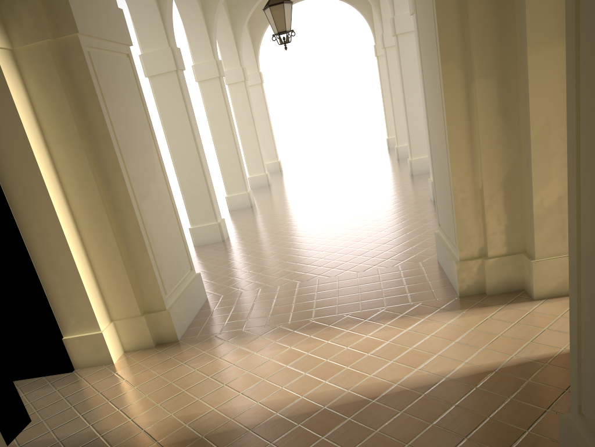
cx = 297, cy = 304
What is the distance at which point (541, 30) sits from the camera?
4594 mm

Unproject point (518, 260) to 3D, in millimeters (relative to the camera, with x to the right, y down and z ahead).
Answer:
(2462, -493, 5667)

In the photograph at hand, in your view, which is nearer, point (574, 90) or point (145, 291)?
point (574, 90)

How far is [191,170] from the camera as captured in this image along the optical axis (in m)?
10.9

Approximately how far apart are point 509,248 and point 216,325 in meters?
3.71

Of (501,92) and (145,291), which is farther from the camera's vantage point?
(145,291)

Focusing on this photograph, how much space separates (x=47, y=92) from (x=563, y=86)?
17.1 ft

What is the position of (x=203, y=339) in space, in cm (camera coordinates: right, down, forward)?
(-119, 43, 640)

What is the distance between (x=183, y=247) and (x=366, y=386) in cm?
389

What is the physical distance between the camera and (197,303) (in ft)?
24.2

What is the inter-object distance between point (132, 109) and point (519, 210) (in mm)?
4753

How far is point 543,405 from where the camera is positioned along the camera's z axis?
12.6 ft

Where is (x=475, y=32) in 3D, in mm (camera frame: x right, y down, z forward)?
(1710, -2615, 4901)

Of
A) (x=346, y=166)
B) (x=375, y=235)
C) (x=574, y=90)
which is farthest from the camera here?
(x=346, y=166)

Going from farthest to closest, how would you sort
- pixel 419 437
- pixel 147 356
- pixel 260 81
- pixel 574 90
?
1. pixel 260 81
2. pixel 147 356
3. pixel 419 437
4. pixel 574 90

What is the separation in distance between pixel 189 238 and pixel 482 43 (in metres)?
8.76

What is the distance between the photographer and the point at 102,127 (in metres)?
5.62

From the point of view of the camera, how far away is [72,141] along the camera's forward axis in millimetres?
5608

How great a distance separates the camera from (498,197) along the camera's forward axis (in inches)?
215

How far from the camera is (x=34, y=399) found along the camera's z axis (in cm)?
577

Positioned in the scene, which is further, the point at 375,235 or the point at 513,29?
the point at 375,235

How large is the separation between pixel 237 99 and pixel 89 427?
1500 centimetres

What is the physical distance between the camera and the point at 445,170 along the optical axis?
5.80 metres
